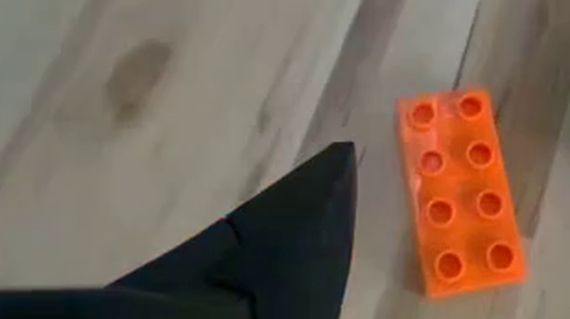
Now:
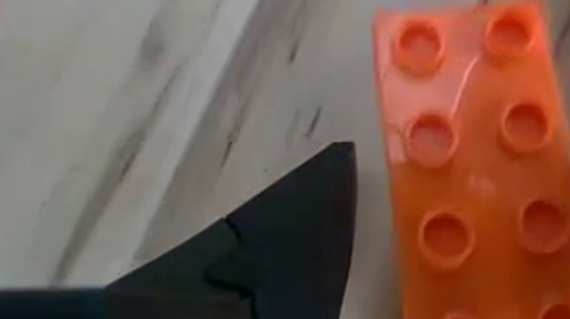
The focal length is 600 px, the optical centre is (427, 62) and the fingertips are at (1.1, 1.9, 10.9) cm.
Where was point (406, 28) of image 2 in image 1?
[415, 107]
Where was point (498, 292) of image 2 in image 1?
[468, 239]
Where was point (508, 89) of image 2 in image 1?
[470, 137]
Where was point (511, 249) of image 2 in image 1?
[474, 218]
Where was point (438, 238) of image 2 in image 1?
[436, 213]
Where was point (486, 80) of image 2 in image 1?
[458, 132]
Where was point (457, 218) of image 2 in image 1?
[445, 203]
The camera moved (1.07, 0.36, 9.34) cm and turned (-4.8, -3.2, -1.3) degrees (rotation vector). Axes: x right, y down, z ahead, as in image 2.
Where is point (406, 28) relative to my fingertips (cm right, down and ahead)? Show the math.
Match in image 1: (415, 107)
Lens distortion: small
With the camera's turn undone = (415, 107) rotated by (4.8, 3.2, 1.3) degrees = (448, 57)
Parallax in x = 448 - 406 = 42 px
Pixels from centre = 448 - 427 = 21 px
Depth = (focal length × move right - pixels from centre × move ahead) / parallax = (600 × 1.07 - 21 × 9.34) / 42 = (642 - 196.14) / 42 = 445.86 / 42 = 10.6 cm
Right of the camera = (x - centre x) × depth / focal length = (406 - 427) × 10.6 / 600 = -0.4 cm
Down from the camera = (y - centre y) × depth / focal length = (28 - 62) × 10.6 / 600 = -0.6 cm
Offset = (right, down, depth) - fingertips = (-0.4, -0.6, 10.6) - (1.1, 1.9, 10.9) = (-1.5, -2.5, -0.3) cm
Between the fingers? no
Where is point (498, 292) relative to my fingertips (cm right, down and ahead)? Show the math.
Match in image 1: (468, 239)
Lens distortion: small
With the camera's turn undone = (468, 239) rotated by (4.8, 3.2, 1.3) degrees = (497, 188)
Parallax in y = 188 - 292 = -104 px
Pixels from centre = 188 - 62 = 126 px
Depth = (focal length × move down - pixels from centre × move ahead) / parallax = (600 × 0.36 - 126 × 9.34) / (-104) = (216 - 1176.84) / (-104) = -960.84 / (-104) = 9.2 cm
Right of the camera = (x - centre x) × depth / focal length = (498 - 427) × 9.2 / 600 = 1.1 cm
Down from the camera = (y - centre y) × depth / focal length = (292 - 62) × 9.2 / 600 = 3.5 cm
Offset = (right, down, depth) - fingertips = (1.1, 3.5, 9.2) - (1.1, 1.9, 10.9) = (0.0, 1.6, -1.7) cm
Between the fingers? maybe
